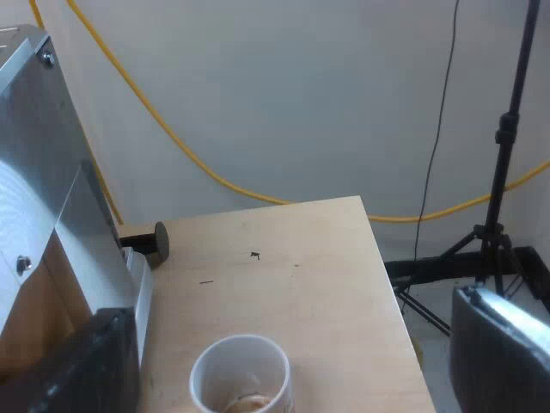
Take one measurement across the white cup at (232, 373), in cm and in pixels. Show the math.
True span ≈ 8.0 cm
Opposite edges: (191, 373), (290, 373)
Span in the image = 290 - 191 = 99 px
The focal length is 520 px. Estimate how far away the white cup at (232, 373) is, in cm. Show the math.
Depth = focal length * true span / span in the image = 520 * 8.0 / 99 = 42.0 cm
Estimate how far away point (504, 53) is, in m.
1.016
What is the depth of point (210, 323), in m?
0.585
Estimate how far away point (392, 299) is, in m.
0.588
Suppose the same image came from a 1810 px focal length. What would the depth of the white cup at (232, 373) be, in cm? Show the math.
Depth = focal length * true span / span in the image = 1810 * 8.0 / 99 = 146.3 cm
